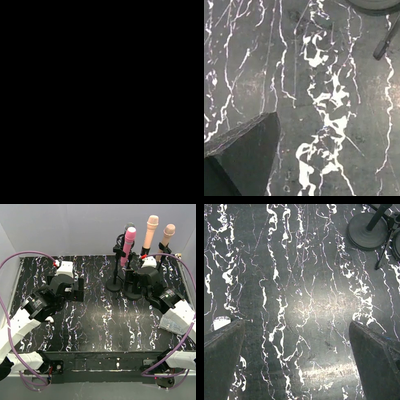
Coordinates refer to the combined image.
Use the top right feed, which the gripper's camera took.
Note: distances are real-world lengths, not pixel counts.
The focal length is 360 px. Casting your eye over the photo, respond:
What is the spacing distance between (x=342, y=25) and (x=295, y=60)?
0.240 ft

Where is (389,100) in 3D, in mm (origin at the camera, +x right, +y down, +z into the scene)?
(102, 3, 407)

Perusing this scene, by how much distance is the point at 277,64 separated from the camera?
18.25 inches

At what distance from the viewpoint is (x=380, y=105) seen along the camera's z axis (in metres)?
0.411

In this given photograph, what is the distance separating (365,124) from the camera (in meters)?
0.415

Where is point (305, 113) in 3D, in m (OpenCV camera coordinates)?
(0.006, 0.018, 0.443)

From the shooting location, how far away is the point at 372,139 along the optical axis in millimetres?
410

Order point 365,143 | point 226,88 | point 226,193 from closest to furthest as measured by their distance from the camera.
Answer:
point 226,193 → point 365,143 → point 226,88

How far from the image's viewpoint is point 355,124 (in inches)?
16.51

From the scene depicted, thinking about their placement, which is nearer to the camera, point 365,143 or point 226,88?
point 365,143

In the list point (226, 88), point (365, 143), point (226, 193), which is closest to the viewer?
point (226, 193)

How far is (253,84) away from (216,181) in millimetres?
370

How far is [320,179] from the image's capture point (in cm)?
42.8

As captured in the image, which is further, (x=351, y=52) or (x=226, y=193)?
(x=351, y=52)

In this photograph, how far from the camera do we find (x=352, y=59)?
0.429 metres

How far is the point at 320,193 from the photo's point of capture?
1.398 ft

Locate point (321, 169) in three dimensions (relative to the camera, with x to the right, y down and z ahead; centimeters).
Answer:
(2.5, 8.3, 42.9)

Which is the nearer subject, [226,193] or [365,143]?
[226,193]

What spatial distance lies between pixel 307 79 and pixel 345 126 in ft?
0.246

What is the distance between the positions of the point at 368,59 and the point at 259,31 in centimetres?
14.8

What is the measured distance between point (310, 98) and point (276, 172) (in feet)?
0.316

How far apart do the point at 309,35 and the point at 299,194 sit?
0.625 feet

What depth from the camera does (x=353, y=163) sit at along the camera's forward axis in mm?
416
